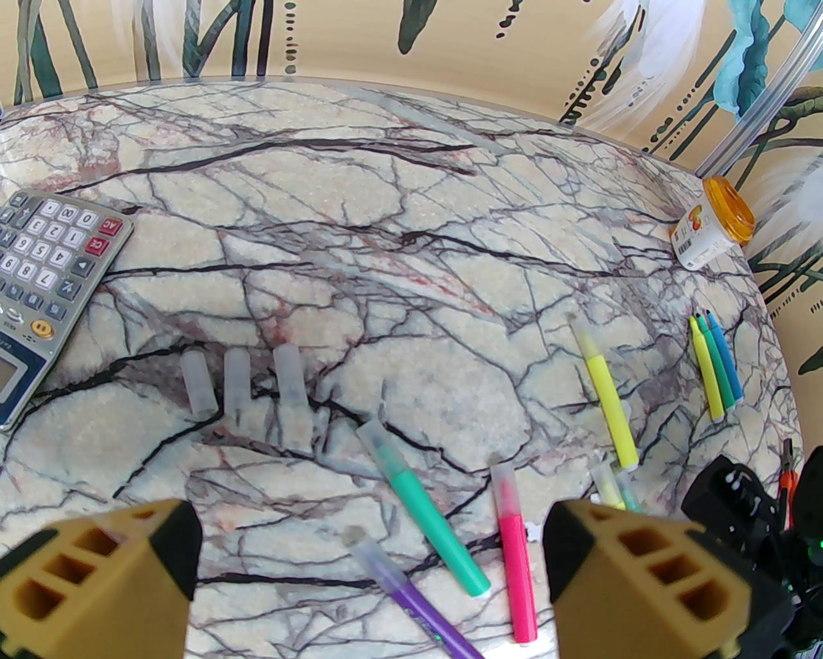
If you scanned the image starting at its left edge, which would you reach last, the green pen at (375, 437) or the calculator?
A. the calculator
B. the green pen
B.

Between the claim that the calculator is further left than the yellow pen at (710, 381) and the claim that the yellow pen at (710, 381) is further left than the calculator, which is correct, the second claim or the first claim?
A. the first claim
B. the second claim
A.

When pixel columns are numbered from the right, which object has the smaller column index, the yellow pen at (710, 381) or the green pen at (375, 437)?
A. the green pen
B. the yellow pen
B.

